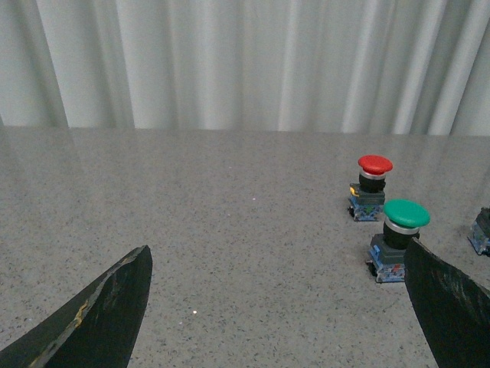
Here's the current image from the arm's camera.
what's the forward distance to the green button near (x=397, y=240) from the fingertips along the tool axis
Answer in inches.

5.2 in

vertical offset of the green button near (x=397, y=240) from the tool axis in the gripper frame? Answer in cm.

down by 10.5 cm

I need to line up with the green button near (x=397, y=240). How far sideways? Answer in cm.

right by 12.7 cm

